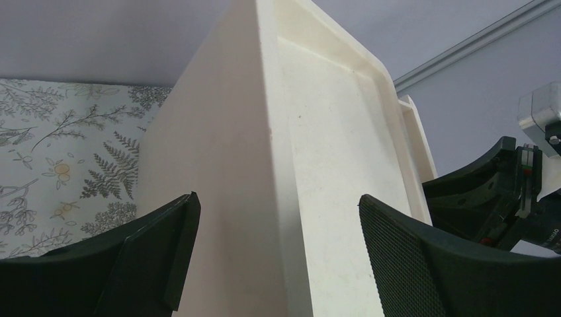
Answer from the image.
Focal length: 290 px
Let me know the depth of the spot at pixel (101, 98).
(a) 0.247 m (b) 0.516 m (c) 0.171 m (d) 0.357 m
(d) 0.357 m
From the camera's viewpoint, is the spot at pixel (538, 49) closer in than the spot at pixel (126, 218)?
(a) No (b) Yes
(a) No
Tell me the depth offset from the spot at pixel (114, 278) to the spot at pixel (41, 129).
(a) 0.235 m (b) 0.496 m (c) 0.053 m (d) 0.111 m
(a) 0.235 m
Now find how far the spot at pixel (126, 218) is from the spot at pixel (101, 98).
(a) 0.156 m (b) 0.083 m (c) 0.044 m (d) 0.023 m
(a) 0.156 m
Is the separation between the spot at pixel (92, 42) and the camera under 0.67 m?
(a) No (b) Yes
(b) Yes
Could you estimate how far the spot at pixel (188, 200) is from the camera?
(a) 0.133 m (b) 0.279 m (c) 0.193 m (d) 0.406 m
(a) 0.133 m
